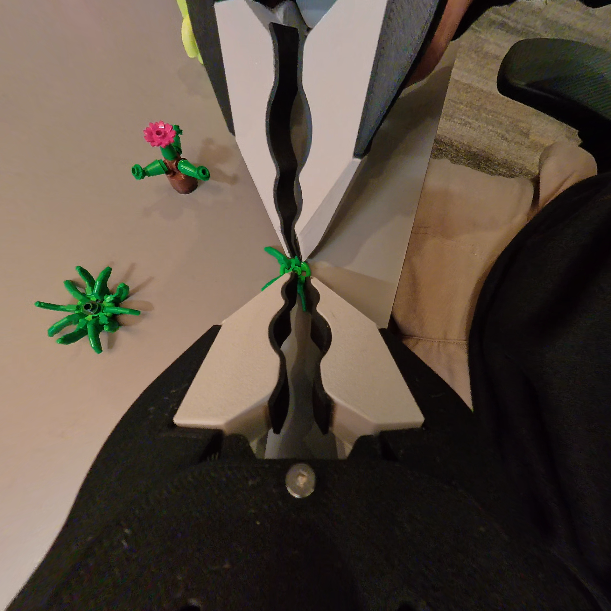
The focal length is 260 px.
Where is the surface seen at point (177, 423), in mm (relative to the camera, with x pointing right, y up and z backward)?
(-32, -29, -64)

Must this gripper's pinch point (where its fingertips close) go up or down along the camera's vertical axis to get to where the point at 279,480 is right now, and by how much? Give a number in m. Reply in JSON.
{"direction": "down", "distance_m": 0.049}

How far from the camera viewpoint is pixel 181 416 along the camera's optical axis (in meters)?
0.07

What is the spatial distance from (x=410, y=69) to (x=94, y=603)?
5.41 inches

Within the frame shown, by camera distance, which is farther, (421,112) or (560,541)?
(421,112)

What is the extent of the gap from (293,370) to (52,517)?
12.8 cm

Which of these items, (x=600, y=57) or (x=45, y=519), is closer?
(x=45, y=519)

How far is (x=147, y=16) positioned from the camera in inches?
7.66

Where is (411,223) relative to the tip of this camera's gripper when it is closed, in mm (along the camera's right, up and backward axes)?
(72, 42, -22)

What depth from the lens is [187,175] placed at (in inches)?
5.82

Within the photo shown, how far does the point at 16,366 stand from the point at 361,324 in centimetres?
17.4

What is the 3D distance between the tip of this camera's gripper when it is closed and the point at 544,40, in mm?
378

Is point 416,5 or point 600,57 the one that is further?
point 600,57

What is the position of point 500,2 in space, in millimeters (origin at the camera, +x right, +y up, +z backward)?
(94, 146, -124)

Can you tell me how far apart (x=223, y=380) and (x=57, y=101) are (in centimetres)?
23.0

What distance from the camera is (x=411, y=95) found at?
0.20 meters

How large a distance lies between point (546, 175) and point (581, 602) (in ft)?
1.05

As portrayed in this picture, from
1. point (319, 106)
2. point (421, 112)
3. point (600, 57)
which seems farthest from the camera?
point (600, 57)

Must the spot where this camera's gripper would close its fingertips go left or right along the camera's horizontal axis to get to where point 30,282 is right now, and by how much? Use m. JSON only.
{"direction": "left", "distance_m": 0.152}

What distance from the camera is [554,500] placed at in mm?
127

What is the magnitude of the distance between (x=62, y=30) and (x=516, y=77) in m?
0.39

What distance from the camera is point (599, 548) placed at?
4.39 inches

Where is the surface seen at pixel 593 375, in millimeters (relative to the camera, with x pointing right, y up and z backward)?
(131, -32, -117)

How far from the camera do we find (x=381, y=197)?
17.8cm

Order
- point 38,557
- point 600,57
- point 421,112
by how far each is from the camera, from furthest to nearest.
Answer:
point 600,57 > point 421,112 > point 38,557

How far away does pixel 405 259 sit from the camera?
0.723 feet

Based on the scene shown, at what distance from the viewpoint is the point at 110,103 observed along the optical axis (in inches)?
6.83
